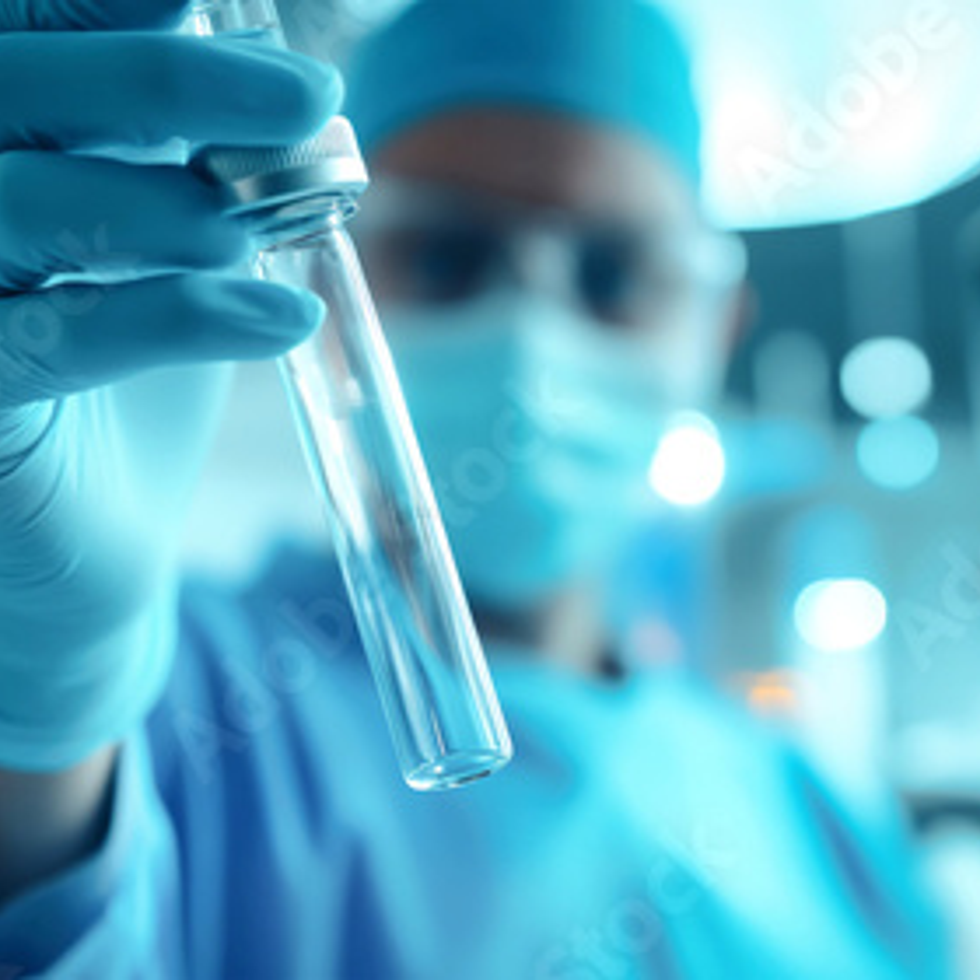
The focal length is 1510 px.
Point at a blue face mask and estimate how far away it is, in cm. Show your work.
Pixel: (530, 435)
Edges: (484, 295), (575, 579)
Size in the image = √((575 − 484)² + (579 − 295)²) = 298 px
Physical size ≈ 11.2 cm
Distance from the camera = focal length × physical size / size in the image = 1510 × 11.2 / 298 = 56.8 cm
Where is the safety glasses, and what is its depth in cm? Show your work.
Pixel: (537, 253)
Edges: (351, 225), (740, 274)
Size in the image = √((740 − 351)² + (274 − 225)²) = 392 px
Physical size ≈ 14.9 cm
Distance from the camera = focal length × physical size / size in the image = 1510 × 14.9 / 392 = 57.4 cm
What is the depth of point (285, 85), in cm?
31.8
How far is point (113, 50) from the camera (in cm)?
32.5
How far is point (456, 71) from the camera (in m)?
0.579
